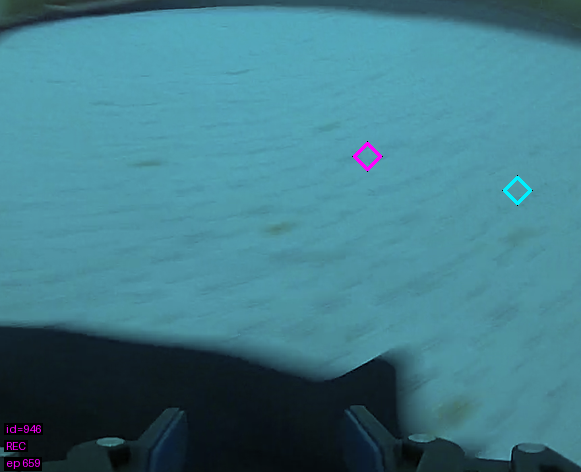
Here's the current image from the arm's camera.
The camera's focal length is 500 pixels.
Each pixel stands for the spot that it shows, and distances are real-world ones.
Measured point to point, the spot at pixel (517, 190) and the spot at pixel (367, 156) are 188 mm apart.
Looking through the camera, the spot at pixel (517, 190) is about 556 mm away.
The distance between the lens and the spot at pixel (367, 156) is 601 mm.
